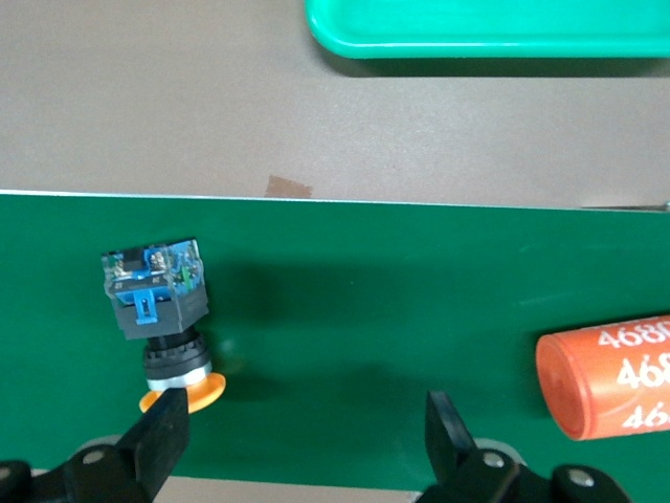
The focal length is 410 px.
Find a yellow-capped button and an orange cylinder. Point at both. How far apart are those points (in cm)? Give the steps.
Yellow-capped button: pixel (157, 299), depth ≈ 17.7 cm
Orange cylinder: pixel (611, 373), depth ≈ 17.0 cm
Gap across the image ≈ 19.7 cm
Depth gap = 17.7 − 17.0 = 0.7 cm
Straight-line distance = √(gap across the image² + depth gap²) = √(19.7² + 0.7²) = 19.7 cm
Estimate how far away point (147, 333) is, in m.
0.18
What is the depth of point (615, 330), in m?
0.18
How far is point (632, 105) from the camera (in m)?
0.25
